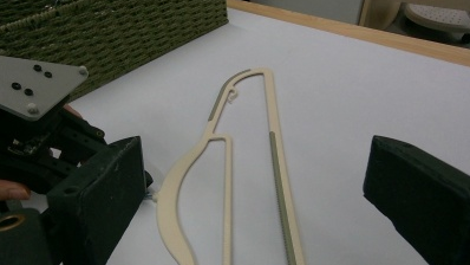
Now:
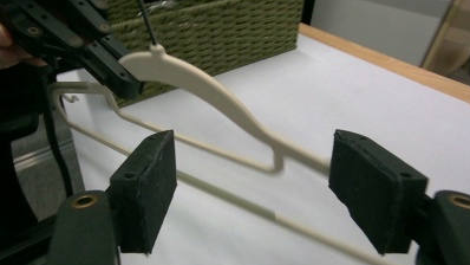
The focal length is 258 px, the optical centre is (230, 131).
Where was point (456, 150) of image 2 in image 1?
[378, 88]
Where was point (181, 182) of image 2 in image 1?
hidden
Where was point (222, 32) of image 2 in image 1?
[145, 15]
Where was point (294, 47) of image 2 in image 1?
[226, 22]
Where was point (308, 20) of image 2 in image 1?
out of view
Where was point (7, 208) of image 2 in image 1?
out of view
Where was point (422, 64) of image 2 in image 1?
[358, 22]
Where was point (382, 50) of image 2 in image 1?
[321, 16]
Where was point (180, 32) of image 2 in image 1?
[98, 21]
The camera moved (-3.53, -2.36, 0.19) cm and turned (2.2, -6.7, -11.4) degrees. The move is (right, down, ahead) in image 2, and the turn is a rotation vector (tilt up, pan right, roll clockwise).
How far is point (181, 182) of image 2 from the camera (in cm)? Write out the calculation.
In image 1: hidden, so can't triangulate
Depth by eye: about 28.4 cm
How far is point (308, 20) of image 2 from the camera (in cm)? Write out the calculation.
In image 1: out of view, so can't triangulate
Depth by eye: about 147.3 cm
